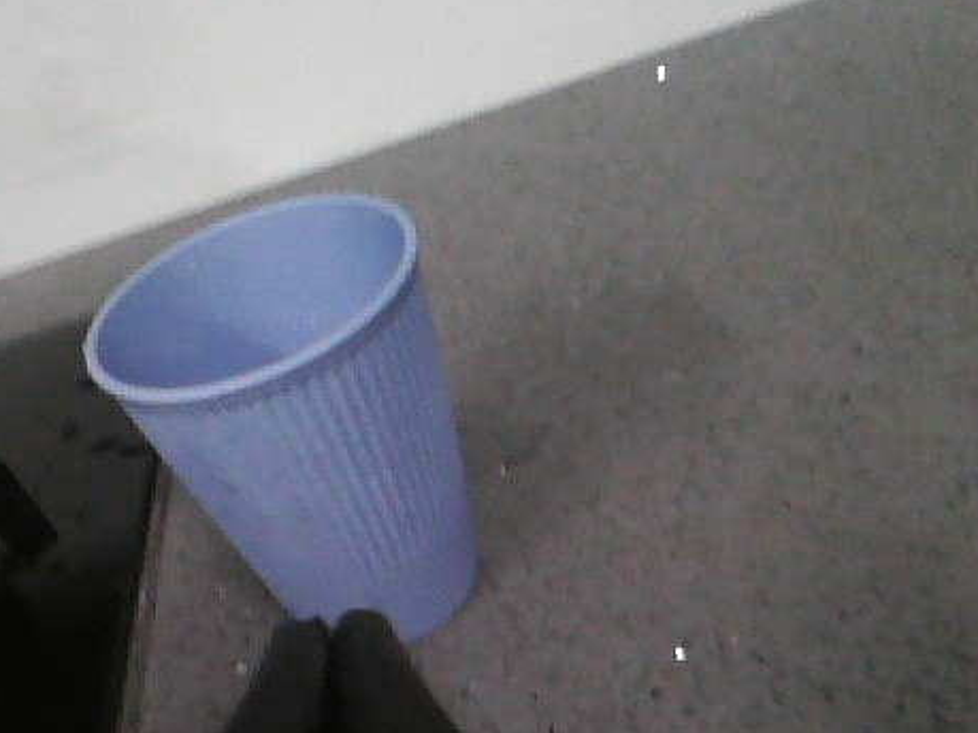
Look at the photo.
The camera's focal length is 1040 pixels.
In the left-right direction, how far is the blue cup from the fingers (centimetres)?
0.7 centimetres left
